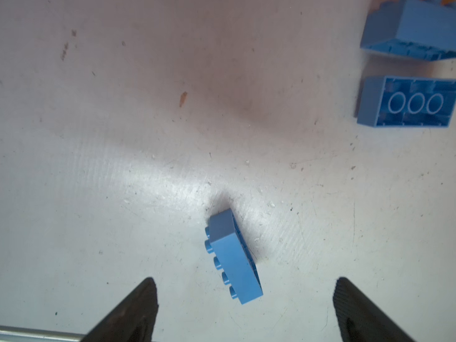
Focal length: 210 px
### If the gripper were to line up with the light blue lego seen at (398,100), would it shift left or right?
right

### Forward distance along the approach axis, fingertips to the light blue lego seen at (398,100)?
3.5 inches

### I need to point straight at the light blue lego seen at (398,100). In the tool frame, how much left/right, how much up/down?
right by 4.3 inches and up by 2.5 inches

